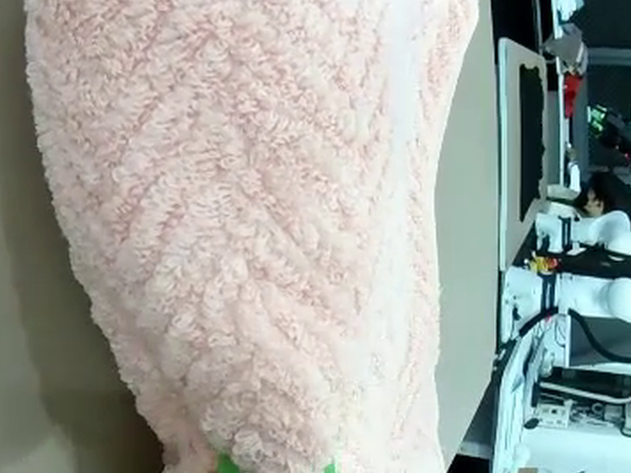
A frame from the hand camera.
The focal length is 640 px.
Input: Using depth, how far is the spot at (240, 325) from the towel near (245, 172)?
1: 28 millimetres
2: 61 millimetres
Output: 1
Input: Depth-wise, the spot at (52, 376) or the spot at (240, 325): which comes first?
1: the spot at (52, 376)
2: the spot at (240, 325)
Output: 2
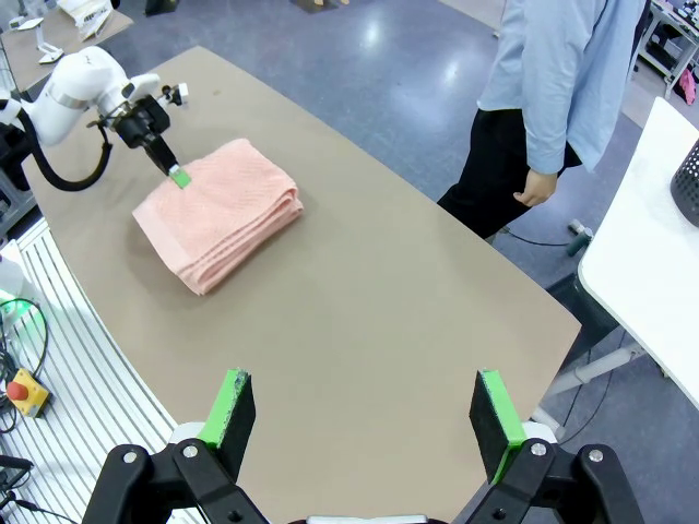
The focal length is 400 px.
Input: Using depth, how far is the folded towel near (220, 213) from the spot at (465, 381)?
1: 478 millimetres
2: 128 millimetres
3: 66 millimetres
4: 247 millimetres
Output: 1
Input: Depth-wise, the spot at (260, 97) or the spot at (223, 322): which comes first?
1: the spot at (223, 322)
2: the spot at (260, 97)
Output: 1
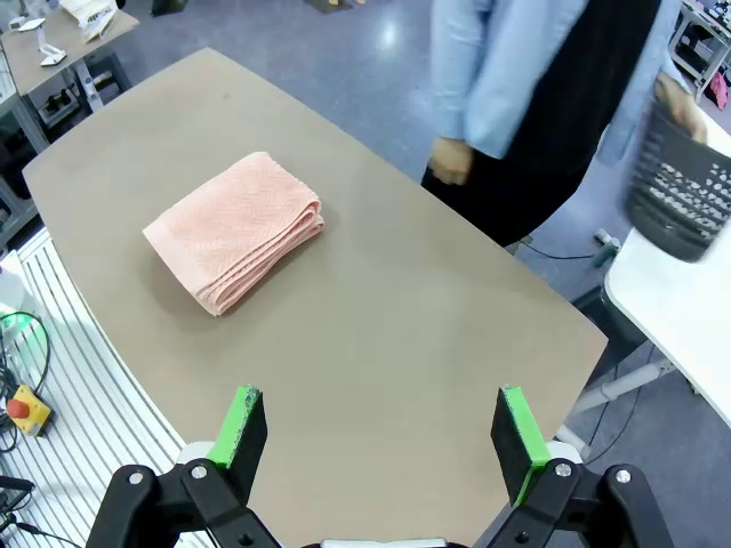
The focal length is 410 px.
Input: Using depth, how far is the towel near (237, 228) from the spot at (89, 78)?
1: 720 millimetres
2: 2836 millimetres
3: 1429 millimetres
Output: 3
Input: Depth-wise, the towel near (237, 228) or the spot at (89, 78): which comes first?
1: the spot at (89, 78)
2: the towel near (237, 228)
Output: 2
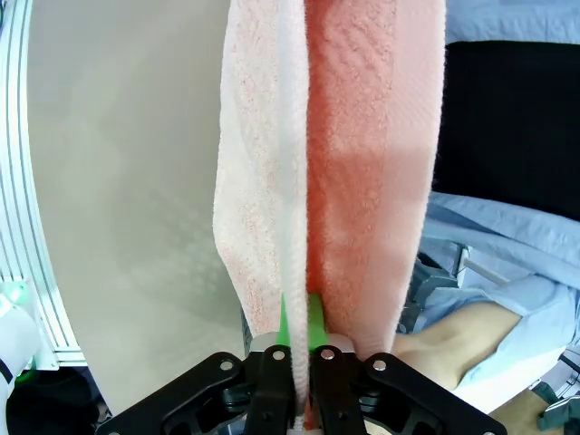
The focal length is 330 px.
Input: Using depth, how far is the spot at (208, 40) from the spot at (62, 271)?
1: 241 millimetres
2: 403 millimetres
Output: 2
